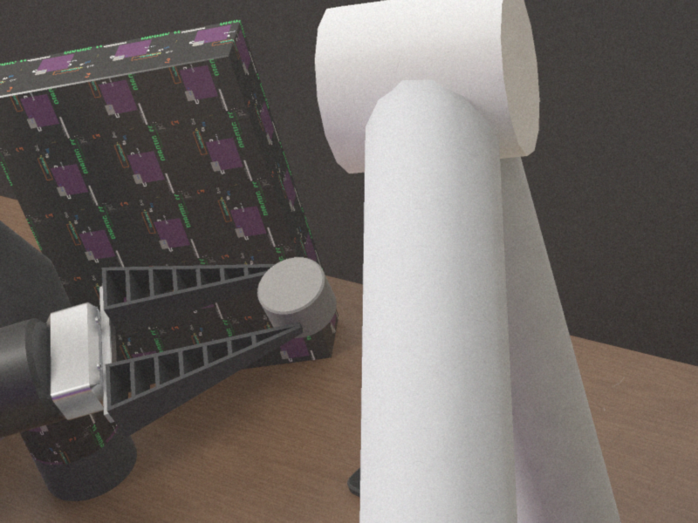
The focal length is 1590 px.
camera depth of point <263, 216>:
121 cm
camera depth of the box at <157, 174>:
120 cm
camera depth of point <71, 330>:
93 cm
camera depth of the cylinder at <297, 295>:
90 cm
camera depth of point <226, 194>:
121 cm
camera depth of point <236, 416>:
127 cm
